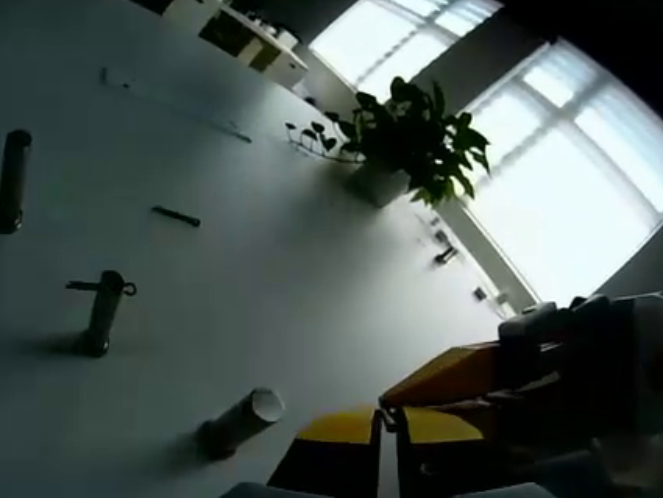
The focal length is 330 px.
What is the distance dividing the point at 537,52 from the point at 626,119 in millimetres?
965

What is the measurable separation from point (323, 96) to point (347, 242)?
10.661 ft

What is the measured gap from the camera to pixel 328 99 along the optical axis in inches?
130.09

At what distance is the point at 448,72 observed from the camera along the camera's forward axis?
2.537 m

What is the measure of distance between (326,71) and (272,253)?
362.7 cm

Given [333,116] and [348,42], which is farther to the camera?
[348,42]

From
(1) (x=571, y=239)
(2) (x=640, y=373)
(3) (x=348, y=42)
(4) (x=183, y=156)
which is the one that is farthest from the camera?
(3) (x=348, y=42)

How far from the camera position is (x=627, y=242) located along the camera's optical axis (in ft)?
5.431

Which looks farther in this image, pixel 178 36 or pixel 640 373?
pixel 178 36

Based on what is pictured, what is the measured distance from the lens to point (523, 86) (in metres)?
2.196

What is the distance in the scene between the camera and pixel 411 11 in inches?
115.98

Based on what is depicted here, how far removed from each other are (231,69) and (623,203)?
2.543 metres

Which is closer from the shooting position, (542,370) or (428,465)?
(428,465)

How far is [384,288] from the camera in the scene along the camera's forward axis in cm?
53.7

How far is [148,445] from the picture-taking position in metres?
0.141

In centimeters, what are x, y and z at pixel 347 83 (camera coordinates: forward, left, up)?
(320.4, -11.3, 175.2)

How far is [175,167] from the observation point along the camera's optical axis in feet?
1.119

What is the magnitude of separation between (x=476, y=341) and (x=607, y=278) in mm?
1856

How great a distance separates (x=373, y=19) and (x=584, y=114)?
102.27 inches

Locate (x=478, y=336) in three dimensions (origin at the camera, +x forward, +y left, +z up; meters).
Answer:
(0.759, -0.368, -0.222)

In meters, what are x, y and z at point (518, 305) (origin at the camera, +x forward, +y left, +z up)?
(2.050, -1.315, -0.394)

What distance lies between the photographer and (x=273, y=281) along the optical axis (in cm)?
34.0

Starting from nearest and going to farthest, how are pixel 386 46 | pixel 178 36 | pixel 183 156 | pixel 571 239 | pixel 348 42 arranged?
1. pixel 183 156
2. pixel 178 36
3. pixel 571 239
4. pixel 386 46
5. pixel 348 42
